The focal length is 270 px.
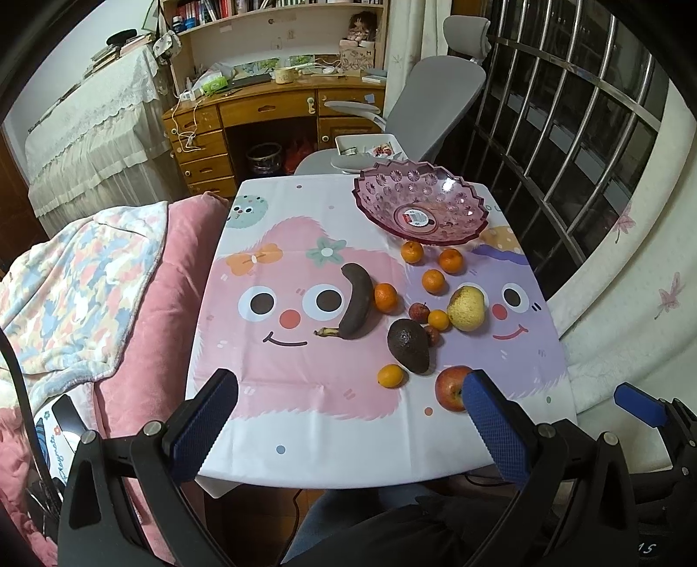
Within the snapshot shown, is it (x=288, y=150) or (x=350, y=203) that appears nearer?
(x=350, y=203)

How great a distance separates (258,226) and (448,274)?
1.287 ft

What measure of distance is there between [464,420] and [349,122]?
1331 millimetres

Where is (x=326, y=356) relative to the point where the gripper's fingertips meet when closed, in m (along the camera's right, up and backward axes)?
(-0.031, -0.054, -0.259)

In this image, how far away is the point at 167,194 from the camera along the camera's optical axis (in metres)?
1.245

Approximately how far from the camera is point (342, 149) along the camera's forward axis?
995 millimetres

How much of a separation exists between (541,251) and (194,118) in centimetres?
156.8

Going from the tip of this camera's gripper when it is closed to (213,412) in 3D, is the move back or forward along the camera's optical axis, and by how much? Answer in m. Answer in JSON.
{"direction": "back", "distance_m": 0.045}

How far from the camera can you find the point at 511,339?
0.402 m

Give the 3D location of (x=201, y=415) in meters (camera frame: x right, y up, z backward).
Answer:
(-0.051, -0.042, -0.078)

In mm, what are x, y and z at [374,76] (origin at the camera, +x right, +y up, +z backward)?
(141, 1115, -1026)

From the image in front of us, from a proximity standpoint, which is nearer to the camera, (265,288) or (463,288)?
(463,288)

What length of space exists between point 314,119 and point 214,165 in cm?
61.1

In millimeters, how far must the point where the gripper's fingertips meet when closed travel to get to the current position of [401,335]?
241

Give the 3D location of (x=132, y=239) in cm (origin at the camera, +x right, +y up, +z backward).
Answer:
(-72.2, 18.9, -67.2)

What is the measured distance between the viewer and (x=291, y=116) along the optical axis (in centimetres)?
108.3

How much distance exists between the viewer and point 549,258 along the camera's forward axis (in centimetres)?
55.0

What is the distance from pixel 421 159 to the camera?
70.6 centimetres

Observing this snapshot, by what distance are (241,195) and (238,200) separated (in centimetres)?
2.0

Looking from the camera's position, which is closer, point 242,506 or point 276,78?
point 242,506

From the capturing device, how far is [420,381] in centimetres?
36.9

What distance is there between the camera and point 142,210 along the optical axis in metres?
0.754

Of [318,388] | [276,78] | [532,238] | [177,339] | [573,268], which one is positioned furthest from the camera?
[276,78]

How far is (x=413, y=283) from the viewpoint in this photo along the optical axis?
1.509 feet

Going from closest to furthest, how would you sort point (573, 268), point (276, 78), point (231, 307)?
point (231, 307) → point (573, 268) → point (276, 78)

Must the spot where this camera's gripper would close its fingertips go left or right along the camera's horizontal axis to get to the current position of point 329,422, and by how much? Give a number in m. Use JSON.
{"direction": "left", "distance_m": 0.025}

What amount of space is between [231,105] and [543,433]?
58.16 inches
